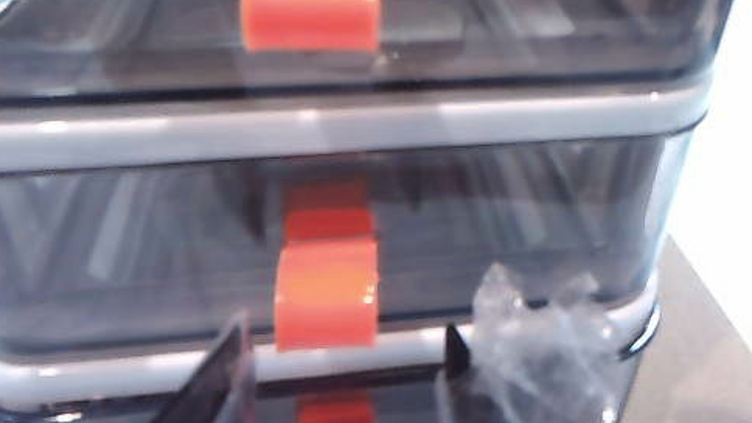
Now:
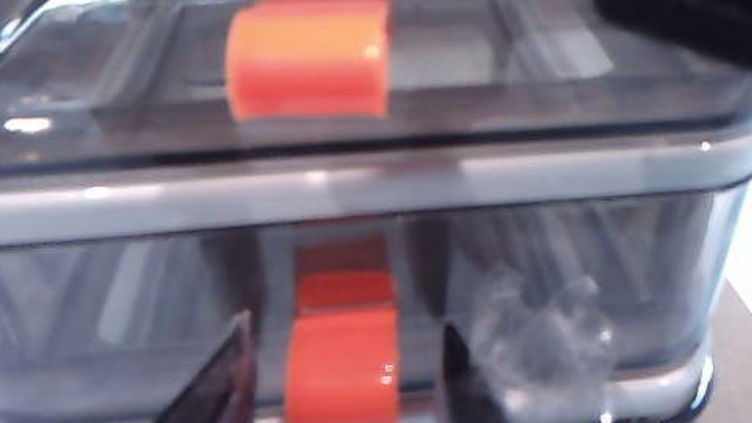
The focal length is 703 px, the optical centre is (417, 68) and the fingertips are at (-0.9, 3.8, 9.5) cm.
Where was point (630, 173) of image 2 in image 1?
[587, 118]
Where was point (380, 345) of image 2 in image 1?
[361, 271]
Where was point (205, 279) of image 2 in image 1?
[193, 215]
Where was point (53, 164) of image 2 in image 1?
[56, 97]
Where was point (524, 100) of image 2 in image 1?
[495, 54]
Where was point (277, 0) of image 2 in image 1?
out of view
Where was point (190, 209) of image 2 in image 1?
[188, 141]
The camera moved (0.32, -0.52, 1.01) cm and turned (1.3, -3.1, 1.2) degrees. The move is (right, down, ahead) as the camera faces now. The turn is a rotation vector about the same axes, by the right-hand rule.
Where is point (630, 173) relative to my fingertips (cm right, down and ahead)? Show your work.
In image 1: (587, 118)
Lens distortion: small
Corrected for the turn = (587, 118) rotated by (-1.3, 3.1, -1.2) degrees = (629, 131)
Parallax in y = 131 − 173 = -42 px
Pixels from centre = 131 − 68 = 63 px
Depth = (focal length × move down − pixels from centre × move ahead) / parallax = (703 × (-0.52) − 63 × 1.01) / (-42) = (-365.56 − 63.63) / (-42) = -429.19 / (-42) = 10.2 cm
Right of the camera = (x − centre x) × depth / focal length = (630 − 417) × 10.2 / 703 = 3.1 cm
Down from the camera = (y − centre y) × depth / focal length = (173 − 68) × 10.2 / 703 = 1.5 cm
Offset = (right, down, depth) − fingertips = (3.1, 1.5, 10.2) − (-0.9, 3.8, 9.5) = (4.0, -2.3, 0.7) cm
If I closed now, would that point be between the fingertips? no
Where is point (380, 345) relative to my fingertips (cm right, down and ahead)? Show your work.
In image 1: (361, 271)
Lens distortion: small
Corrected for the turn = (361, 271) rotated by (-1.3, 3.1, -1.2) degrees = (403, 289)
Parallax in y = 289 − 345 = -56 px
Pixels from centre = 289 − 68 = 221 px
Depth = (focal length × move down − pixels from centre × move ahead) / parallax = (703 × (-0.52) − 221 × 1.01) / (-56) = (-365.56 − 223.21) / (-56) = -588.77 / (-56) = 10.5 cm
Right of the camera = (x − centre x) × depth / focal length = (380 − 417) × 10.5 / 703 = -0.6 cm
Down from the camera = (y − centre y) × depth / focal length = (345 − 68) × 10.5 / 703 = 4.1 cm
Offset = (right, down, depth) − fingertips = (-0.6, 4.1, 10.5) − (-0.9, 3.8, 9.5) = (0.3, 0.3, 1.0) cm
If I closed now, would that point be between the fingertips? maybe
